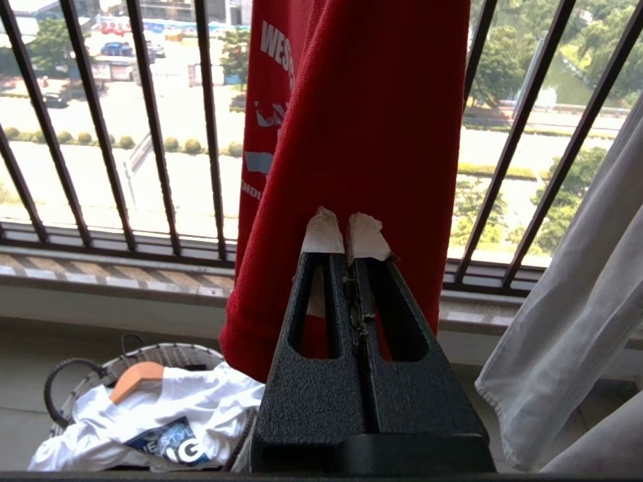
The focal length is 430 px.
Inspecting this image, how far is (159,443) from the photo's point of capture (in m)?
0.788

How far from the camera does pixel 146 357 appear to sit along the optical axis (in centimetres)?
95.2

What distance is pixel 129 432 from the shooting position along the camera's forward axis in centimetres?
80.2

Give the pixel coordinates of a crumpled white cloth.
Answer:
(156,416)

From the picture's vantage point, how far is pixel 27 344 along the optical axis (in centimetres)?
135.7

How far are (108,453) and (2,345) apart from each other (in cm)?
85.6

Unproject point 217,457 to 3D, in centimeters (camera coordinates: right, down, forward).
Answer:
(-19.1, 39.7, 77.5)

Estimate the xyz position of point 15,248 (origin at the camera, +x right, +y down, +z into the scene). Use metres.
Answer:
(-0.930, 0.023, 1.264)

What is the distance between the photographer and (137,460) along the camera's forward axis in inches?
30.64

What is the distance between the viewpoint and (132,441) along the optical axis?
788 millimetres

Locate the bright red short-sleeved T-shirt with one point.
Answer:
(357,134)

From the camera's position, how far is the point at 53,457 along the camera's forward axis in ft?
2.523

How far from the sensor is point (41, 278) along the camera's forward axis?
1211 mm

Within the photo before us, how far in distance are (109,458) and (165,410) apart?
0.125 m
